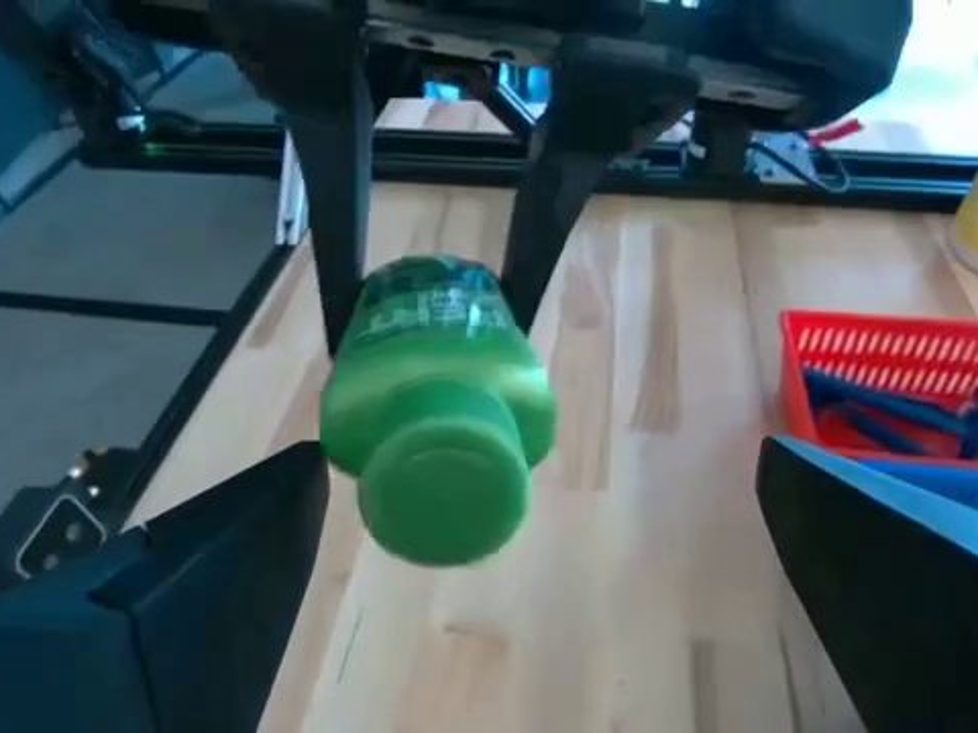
How far should I advance the hand so its fingertips are level with the red basket at (921, 357)? Answer: ~29.4 centimetres
Would you say the green bottle at (439, 414) is left or right of the gripper? Answer: left
Depth to the green bottle at (439, 414), please. Answer: ~8.9 centimetres
left/right distance from the fingertips to the red basket at (921, 357) Answer: right 25.6 centimetres
Along the gripper frame's vertical axis, how far is the green bottle at (439, 414) from where the gripper points? Answer: up 1.8 centimetres
